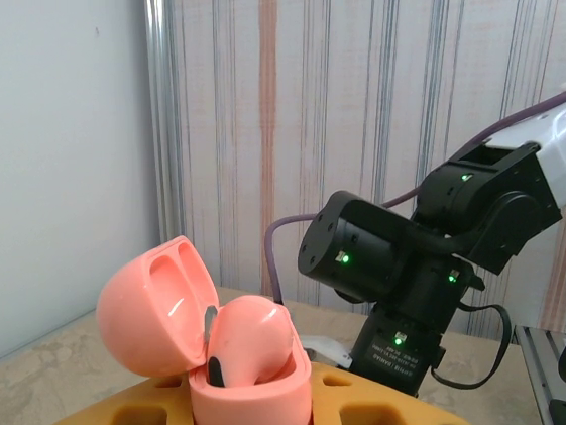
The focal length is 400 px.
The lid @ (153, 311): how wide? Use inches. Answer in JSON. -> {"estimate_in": 0.9}
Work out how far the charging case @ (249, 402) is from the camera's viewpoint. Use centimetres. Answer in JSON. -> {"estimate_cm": 5.8}
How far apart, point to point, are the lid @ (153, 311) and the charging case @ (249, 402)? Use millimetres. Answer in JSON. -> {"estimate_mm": 21}
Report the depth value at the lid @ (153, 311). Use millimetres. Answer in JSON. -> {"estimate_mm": 65}
